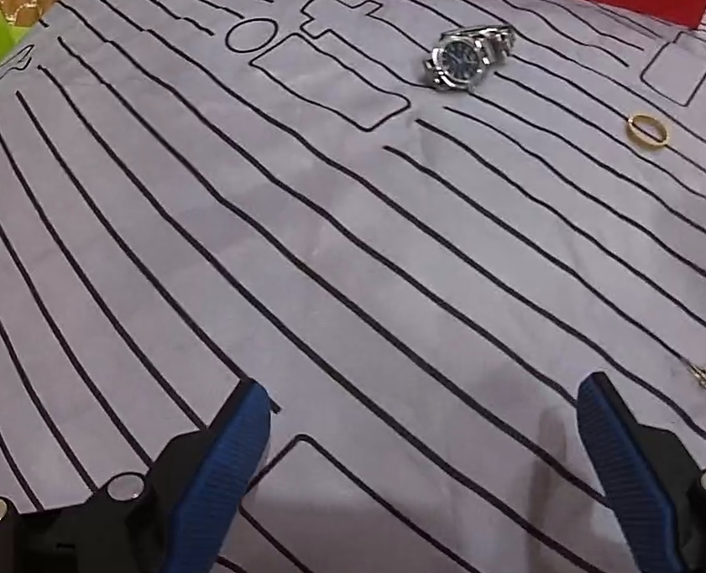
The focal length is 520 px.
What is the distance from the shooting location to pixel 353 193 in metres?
0.177

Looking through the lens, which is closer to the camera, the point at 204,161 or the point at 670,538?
the point at 670,538

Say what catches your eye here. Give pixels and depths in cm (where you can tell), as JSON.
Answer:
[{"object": "watch", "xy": [469, 57], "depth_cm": 20.6}, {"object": "ring", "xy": [646, 132]}]

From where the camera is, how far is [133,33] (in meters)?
0.234

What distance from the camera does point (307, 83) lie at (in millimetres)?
208

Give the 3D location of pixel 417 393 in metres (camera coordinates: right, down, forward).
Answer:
(0.018, 0.030, 0.141)

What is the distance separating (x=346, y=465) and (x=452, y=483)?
28 millimetres

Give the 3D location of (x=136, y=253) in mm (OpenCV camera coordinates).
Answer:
(-75, -10, 167)

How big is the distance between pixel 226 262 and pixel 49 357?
0.226 feet

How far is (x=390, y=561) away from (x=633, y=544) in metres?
0.063

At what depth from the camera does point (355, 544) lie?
4.73 inches

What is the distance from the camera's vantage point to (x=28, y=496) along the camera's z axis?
12.3 centimetres

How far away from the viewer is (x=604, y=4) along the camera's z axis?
249mm

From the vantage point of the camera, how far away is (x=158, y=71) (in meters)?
0.215

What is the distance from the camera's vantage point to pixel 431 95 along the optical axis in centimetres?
20.5

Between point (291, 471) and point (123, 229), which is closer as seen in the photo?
point (291, 471)

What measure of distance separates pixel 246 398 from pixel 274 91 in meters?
0.143

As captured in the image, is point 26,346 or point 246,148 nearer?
point 26,346
